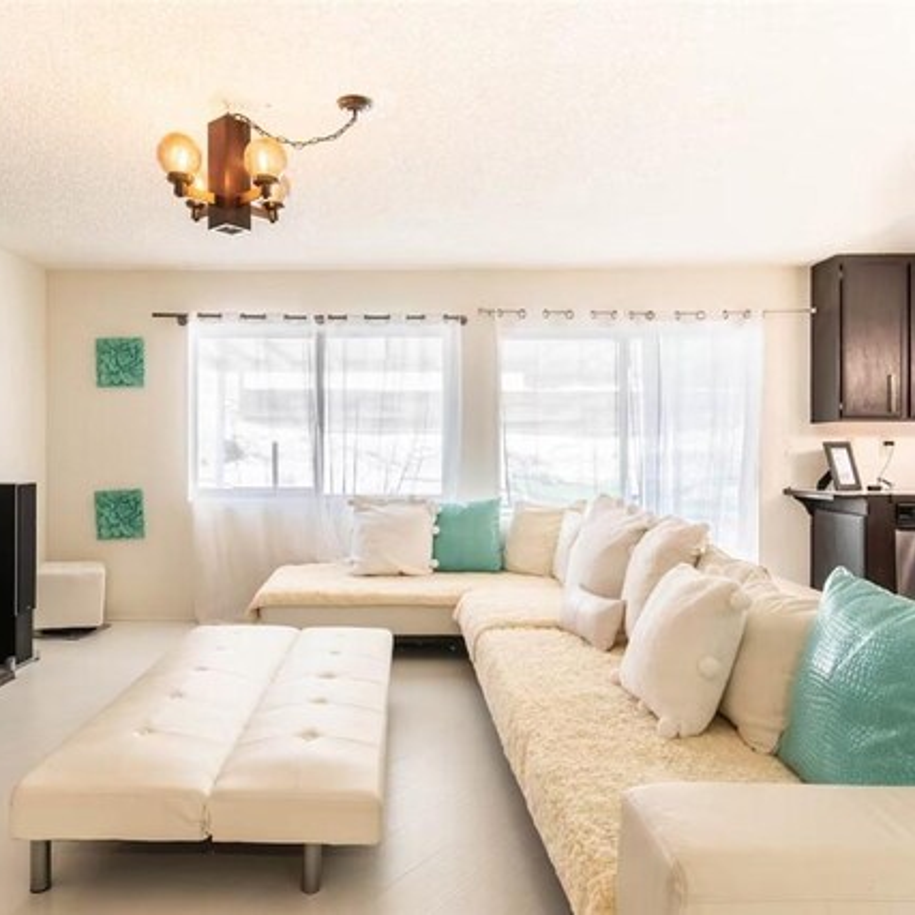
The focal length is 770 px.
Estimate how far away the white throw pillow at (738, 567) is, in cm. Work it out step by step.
Edges: (701, 554), (769, 583)
Actual span ≈ 24.6 cm
Span in the image = √((769 − 701)² + (583 − 554)²) = 74 px
Depth = focal length × actual span ÷ span in the image = 770 × 24.6 ÷ 74 = 256.0 cm
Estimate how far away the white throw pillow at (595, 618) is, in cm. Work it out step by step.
Edges: (560, 608), (622, 628)
Actual span ≈ 25.3 cm
Span in the image = √((622 − 560)² + (628 − 608)²) = 65 px
Depth = focal length × actual span ÷ span in the image = 770 × 25.3 ÷ 65 = 299.7 cm
